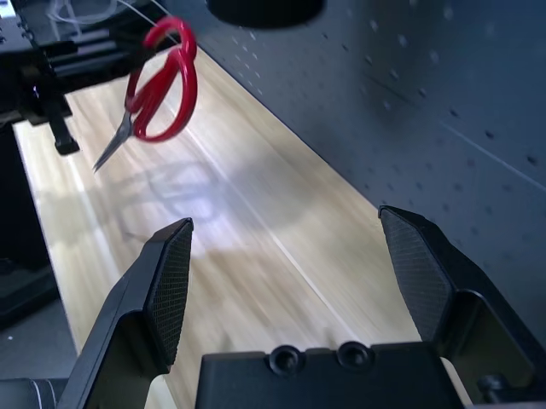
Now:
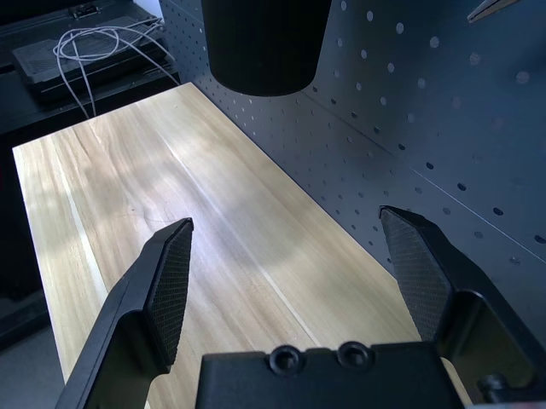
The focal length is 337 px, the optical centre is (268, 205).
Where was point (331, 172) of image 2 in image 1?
[343, 128]
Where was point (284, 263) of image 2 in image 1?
[294, 226]
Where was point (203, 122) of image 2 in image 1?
[206, 82]
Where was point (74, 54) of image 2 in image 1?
[71, 16]
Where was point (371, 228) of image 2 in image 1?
[386, 187]
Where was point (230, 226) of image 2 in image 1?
[237, 189]
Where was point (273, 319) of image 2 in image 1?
[283, 283]
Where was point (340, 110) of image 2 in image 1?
[353, 56]
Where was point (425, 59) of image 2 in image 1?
out of view
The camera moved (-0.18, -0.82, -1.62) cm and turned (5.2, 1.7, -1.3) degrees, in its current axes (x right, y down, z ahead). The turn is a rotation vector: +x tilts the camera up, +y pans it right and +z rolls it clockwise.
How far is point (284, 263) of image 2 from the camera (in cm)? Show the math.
In image 1: (294, 226)
Lens distortion: small
With the camera's turn undone = (294, 226) rotated by (-5.2, -1.7, 1.3) degrees = (283, 257)
Parallax in y = 257 − 263 = -6 px, too small to triangulate
Depth by eye ≈ 33.0 cm
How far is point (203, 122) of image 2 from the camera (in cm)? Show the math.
In image 1: (206, 82)
Lens distortion: small
With the camera's turn undone = (206, 82) rotated by (-5.2, -1.7, 1.3) degrees = (200, 114)
Parallax in y = 114 − 122 = -8 px, too small to triangulate
Depth by eye ≈ 47.8 cm
